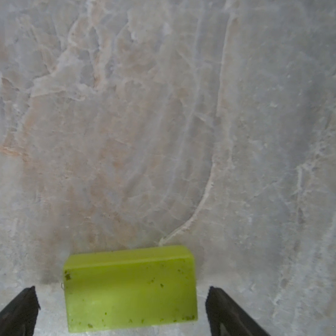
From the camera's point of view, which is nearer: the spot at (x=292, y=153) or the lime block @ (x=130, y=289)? the lime block @ (x=130, y=289)
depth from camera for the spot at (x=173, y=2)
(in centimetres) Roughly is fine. 11 cm
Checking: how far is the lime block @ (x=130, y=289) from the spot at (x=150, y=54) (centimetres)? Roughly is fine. 11 cm
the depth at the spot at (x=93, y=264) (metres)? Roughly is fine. 0.09 m
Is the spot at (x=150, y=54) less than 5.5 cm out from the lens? nope
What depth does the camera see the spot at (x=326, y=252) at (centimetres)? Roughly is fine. 13 cm
